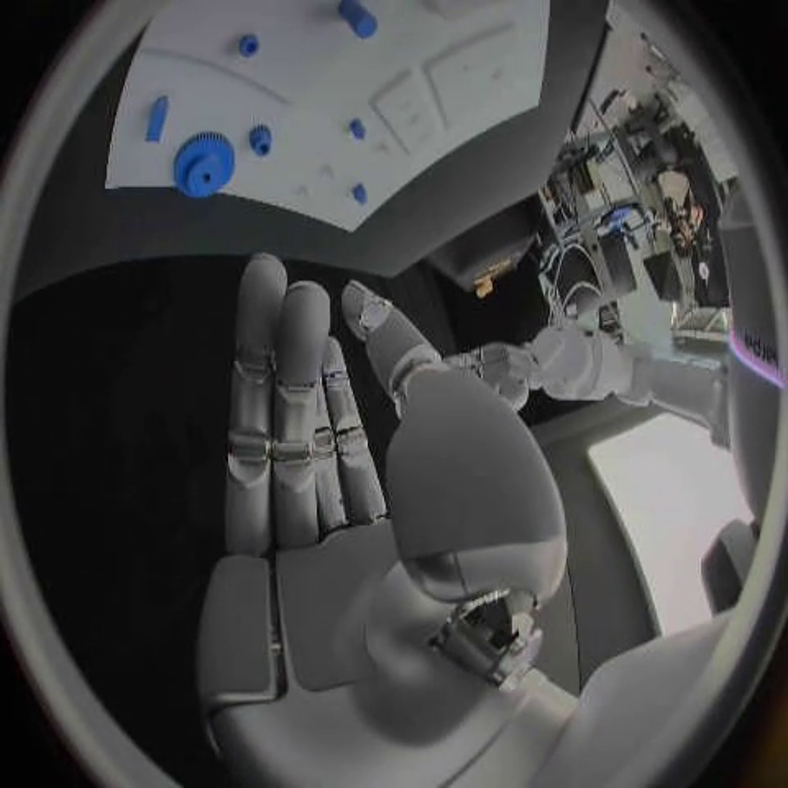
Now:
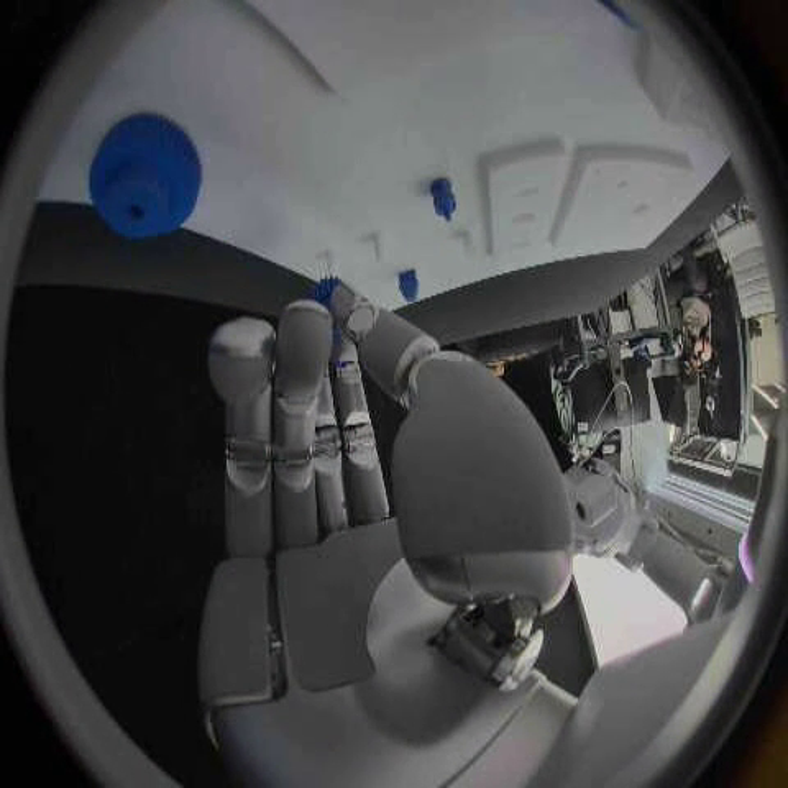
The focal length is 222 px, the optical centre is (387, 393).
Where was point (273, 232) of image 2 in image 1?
[269, 182]
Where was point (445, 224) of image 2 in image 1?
[363, 143]
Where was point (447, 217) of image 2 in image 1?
[362, 139]
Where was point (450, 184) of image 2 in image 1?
[360, 120]
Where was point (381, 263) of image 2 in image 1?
[337, 185]
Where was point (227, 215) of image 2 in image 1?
[243, 178]
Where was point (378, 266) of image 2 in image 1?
[336, 188]
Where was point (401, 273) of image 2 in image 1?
[352, 189]
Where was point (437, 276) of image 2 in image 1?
[379, 184]
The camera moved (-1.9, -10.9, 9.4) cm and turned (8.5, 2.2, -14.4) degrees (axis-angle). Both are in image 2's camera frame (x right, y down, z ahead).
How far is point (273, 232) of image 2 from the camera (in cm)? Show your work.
Same point in image 1: (269, 182)
Lens distortion: too large to triangulate
Estimated depth ≈ 12.3 cm
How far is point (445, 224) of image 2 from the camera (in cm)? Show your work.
Same point in image 1: (363, 143)
Lens distortion: too large to triangulate
Estimated depth ≈ 14.7 cm
